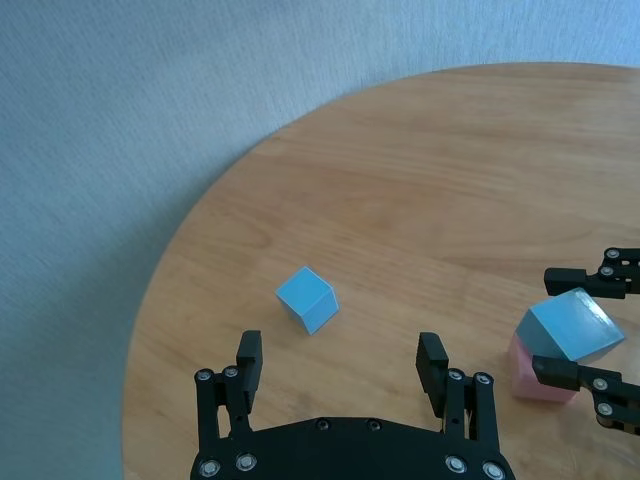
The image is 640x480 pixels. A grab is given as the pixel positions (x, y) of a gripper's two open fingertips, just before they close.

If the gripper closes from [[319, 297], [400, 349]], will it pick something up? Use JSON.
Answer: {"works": false, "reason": "finger_hits_object"}

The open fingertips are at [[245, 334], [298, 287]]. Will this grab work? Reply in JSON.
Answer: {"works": false, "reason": "finger_hits_object"}

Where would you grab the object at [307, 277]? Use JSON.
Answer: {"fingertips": [[283, 331], [335, 284]]}

